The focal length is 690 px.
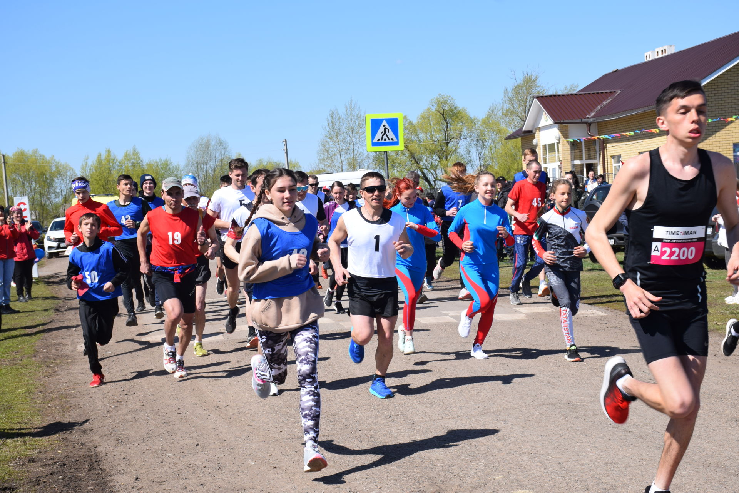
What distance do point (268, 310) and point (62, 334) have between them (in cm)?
783

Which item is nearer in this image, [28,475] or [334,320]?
[28,475]

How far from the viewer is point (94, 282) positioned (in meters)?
7.73

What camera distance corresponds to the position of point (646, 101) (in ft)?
105

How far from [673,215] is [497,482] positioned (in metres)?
1.92

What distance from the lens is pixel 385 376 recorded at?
718 centimetres

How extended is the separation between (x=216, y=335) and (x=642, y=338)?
7623mm

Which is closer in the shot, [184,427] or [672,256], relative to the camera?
[672,256]

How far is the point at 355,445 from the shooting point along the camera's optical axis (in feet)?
16.9

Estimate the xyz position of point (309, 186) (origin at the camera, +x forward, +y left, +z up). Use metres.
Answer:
(13.45, 1.18, 1.17)

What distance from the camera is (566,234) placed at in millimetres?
7793

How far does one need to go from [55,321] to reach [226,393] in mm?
7621

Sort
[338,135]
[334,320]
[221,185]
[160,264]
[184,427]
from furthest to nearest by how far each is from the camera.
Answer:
[338,135], [221,185], [334,320], [160,264], [184,427]

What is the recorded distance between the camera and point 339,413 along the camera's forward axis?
6.01 meters

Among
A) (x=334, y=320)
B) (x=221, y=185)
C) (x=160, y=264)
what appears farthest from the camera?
(x=221, y=185)

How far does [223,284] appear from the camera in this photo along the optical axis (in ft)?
43.5

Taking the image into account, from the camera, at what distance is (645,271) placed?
363 cm

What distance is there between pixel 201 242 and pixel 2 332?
20.5 feet

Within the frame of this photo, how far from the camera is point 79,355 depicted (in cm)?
948

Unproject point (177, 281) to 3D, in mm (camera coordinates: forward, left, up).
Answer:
(7539, 2111, -380)

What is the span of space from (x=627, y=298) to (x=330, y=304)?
878cm

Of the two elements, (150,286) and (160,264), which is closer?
(160,264)

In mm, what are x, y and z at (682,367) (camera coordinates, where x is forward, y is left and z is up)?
(3584, -1636, -631)
